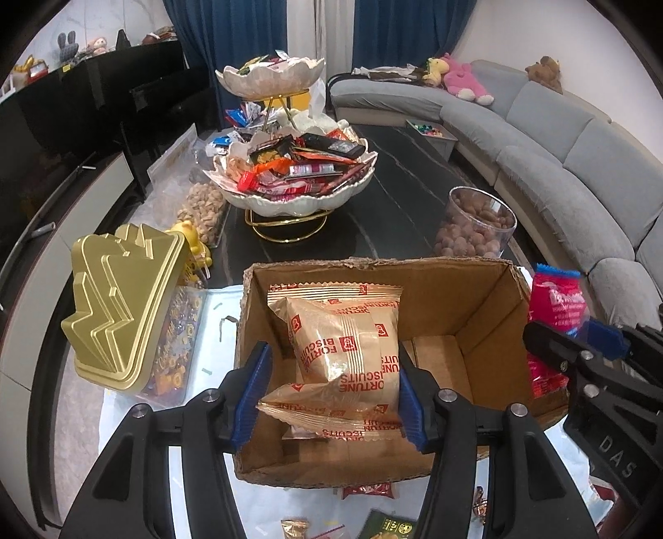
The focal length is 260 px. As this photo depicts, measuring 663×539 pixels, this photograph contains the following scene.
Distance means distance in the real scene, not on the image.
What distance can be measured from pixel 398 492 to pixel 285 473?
170mm

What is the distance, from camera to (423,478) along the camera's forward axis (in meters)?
0.201

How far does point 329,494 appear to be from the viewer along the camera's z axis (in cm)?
19.6

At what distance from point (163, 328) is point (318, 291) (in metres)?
0.207

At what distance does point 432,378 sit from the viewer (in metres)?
0.085

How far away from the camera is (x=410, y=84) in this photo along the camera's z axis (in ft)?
4.740

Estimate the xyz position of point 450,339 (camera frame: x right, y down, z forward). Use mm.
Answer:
(155, 73, 293)

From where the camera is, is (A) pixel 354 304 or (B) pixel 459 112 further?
(B) pixel 459 112

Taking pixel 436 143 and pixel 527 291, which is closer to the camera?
pixel 527 291

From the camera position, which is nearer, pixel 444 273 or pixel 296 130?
pixel 444 273

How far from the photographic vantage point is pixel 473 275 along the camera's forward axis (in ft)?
0.660

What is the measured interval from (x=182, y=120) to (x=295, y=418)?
6.397 feet

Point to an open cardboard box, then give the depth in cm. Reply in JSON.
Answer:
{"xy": [489, 299], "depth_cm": 22.7}

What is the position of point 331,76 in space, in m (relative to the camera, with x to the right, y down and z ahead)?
(0.028, -1.857, 1.757)

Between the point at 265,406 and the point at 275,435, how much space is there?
0.486 feet

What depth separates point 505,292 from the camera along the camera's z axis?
20.1cm

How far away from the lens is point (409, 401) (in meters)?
0.078

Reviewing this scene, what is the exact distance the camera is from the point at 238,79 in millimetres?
281
